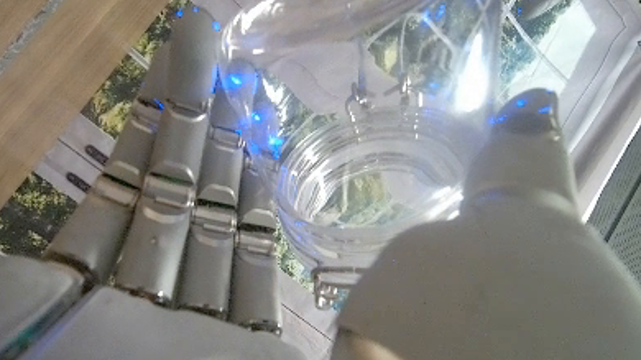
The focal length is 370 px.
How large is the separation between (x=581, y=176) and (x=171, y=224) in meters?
0.977

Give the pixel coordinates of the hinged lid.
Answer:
[387, 5]

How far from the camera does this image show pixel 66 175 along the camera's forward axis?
0.491 meters

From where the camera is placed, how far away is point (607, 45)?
92.0 centimetres

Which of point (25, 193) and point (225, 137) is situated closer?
point (225, 137)

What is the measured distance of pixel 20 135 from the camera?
1.206 ft

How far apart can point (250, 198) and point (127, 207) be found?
37mm

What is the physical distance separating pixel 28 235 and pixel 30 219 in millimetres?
22

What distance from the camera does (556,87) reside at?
0.876 metres

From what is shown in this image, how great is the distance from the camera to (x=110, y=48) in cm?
46.1

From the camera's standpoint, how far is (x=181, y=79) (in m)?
0.105

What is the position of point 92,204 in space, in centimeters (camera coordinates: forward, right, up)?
(8.6, -5.9, -0.6)

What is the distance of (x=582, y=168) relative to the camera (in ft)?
2.903

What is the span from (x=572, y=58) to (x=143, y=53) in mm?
852

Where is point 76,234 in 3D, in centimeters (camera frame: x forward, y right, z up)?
(7.9, -5.8, -1.2)

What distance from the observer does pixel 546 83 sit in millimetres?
866

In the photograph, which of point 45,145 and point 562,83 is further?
point 562,83
